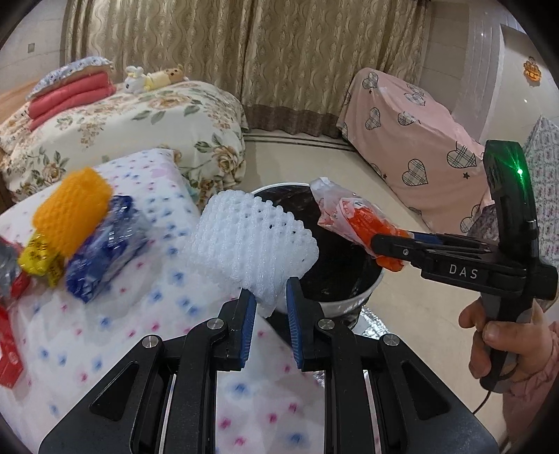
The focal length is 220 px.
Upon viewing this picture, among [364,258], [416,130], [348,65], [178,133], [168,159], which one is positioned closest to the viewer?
[364,258]

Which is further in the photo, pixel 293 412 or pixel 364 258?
pixel 364 258

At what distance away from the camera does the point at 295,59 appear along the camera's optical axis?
1409 mm

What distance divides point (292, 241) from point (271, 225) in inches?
0.62

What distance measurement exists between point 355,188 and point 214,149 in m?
0.957

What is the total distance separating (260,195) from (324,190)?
0.123 meters

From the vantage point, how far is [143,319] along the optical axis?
13.4 centimetres

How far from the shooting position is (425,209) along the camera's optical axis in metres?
1.113

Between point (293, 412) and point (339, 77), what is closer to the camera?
point (293, 412)

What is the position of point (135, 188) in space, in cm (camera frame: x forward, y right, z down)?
(24.7, -18.0, -5.6)

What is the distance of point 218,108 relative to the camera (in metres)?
0.769

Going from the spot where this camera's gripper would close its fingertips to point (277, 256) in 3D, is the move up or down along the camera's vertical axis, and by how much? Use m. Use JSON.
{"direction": "up", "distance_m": 0.019}

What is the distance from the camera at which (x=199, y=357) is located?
5.8cm

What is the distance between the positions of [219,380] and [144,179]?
267 mm

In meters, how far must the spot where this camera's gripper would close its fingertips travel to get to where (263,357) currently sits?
0.054

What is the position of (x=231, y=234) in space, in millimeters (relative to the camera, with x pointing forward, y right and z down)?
(122, -22, 3)

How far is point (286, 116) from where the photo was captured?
5.879 ft

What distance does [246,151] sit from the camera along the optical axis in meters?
1.480

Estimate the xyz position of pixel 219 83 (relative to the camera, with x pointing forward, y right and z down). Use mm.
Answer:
(1469, -418, -1217)

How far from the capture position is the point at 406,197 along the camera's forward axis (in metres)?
1.244

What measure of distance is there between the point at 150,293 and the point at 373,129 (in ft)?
5.799

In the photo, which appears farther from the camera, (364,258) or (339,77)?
(339,77)

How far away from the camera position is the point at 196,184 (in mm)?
787

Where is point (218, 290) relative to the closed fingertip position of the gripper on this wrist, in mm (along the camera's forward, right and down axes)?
(33, -40, 14)

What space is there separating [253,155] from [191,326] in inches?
56.06

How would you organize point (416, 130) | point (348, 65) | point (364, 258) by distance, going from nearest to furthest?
1. point (364, 258)
2. point (416, 130)
3. point (348, 65)

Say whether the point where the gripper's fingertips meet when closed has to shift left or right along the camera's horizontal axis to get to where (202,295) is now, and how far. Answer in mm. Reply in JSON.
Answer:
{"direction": "left", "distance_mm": 52}
